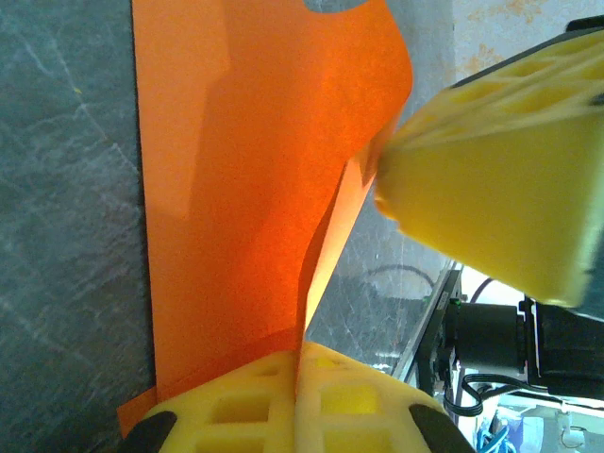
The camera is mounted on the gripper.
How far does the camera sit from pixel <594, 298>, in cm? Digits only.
6.2
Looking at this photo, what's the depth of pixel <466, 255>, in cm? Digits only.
6.9
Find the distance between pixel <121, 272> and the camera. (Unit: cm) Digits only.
7.0
